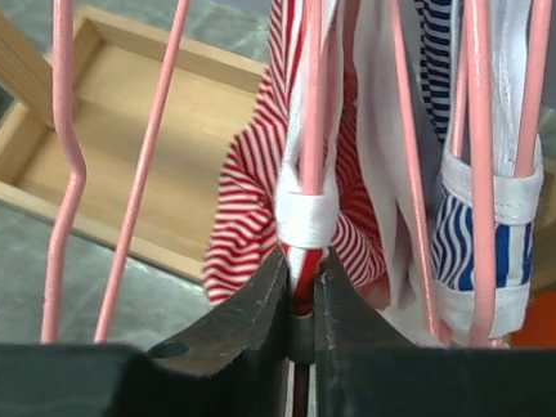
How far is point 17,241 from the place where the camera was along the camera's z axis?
566mm

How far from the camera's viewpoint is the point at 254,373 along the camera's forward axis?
7.0cm

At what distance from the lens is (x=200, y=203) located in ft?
1.815

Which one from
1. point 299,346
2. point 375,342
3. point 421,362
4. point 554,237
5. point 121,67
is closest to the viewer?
point 421,362

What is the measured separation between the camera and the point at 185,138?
0.580 m

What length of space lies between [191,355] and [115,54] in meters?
0.613

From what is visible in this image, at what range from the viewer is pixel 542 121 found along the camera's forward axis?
556mm

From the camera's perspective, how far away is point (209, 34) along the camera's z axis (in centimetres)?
62.6

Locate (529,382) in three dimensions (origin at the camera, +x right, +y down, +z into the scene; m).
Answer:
(0.016, 0.011, 0.031)

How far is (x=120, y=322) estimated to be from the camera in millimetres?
530

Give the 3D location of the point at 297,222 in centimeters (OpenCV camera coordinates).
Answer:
(0.5, 0.3, 12.5)

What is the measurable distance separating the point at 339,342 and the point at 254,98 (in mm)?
531

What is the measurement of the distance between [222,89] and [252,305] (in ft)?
1.719

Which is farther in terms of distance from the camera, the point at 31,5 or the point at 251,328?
the point at 31,5

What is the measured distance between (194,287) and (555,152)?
42.2 centimetres

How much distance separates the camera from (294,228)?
125 millimetres

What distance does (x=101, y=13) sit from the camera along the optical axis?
58.5 centimetres

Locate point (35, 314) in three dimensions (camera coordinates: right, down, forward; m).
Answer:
(-0.247, 0.108, 0.541)

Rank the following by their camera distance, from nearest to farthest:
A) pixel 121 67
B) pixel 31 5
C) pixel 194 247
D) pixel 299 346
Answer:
pixel 299 346 < pixel 194 247 < pixel 121 67 < pixel 31 5

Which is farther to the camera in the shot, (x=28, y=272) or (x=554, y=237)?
(x=28, y=272)

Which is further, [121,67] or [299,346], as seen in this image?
[121,67]

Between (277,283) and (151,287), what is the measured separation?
1.481 feet

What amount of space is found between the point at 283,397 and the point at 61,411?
0.274ft
